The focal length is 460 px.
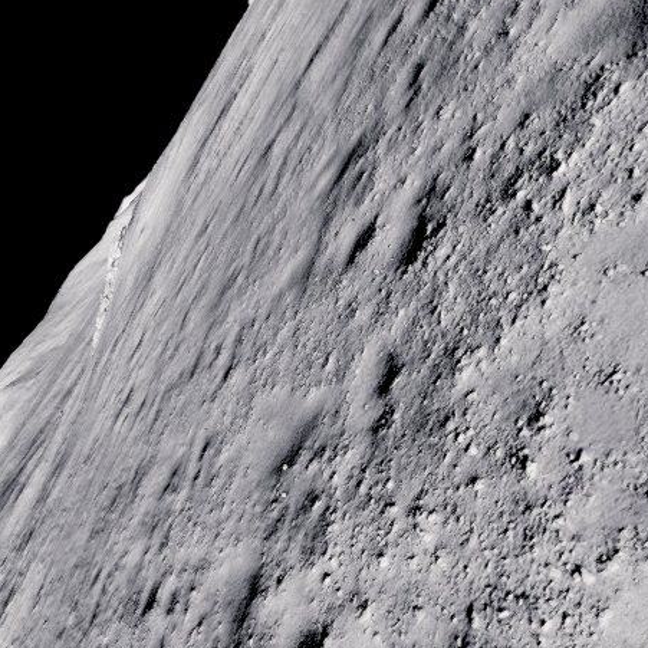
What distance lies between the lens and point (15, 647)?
14231 mm

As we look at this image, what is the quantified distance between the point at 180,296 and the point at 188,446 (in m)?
7.18

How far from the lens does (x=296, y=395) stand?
519cm

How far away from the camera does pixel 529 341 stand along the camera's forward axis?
2.96 metres

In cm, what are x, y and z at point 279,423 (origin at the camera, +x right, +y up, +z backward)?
(-53, -118, -526)

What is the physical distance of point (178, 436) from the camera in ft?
27.3

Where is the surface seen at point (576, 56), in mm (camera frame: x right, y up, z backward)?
(1865, 1953, -3821)

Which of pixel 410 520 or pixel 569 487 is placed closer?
pixel 569 487

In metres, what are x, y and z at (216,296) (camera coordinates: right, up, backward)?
(-2.42, 0.56, -10.21)

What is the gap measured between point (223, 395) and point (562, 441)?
5.56 metres

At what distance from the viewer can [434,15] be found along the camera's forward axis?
6499 mm

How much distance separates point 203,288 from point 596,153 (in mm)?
9749

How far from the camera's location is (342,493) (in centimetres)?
377

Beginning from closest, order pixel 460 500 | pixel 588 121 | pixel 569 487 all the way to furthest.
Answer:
1. pixel 569 487
2. pixel 460 500
3. pixel 588 121

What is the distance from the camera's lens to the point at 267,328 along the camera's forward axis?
6792 mm

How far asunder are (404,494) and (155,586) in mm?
5111

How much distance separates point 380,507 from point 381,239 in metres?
2.87

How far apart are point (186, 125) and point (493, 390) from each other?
3152cm

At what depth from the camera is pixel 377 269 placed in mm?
4910

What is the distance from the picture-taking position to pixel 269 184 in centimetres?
1022

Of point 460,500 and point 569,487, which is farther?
point 460,500

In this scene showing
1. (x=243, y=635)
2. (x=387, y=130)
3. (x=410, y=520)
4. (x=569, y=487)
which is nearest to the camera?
(x=569, y=487)

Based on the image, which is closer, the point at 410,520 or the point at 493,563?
the point at 493,563
